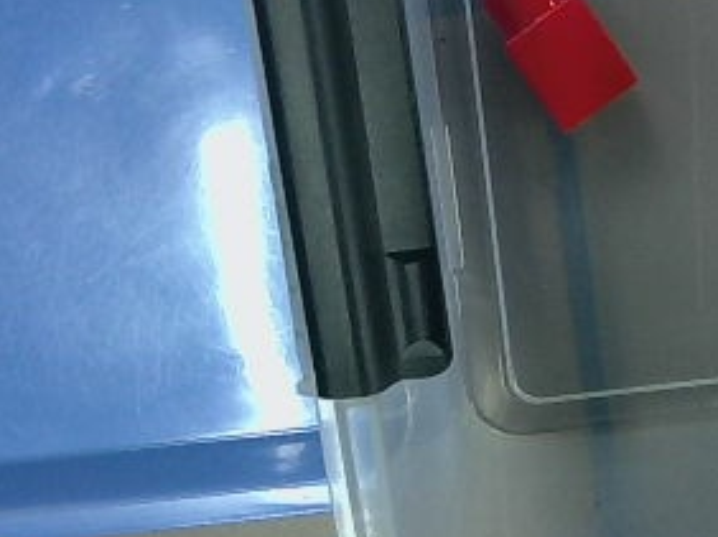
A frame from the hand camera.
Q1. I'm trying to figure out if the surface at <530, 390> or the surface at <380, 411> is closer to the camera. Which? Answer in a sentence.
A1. Comparing how far the surface at <530, 390> and the surface at <380, 411> are from the camera, the nearer is the surface at <380, 411>.

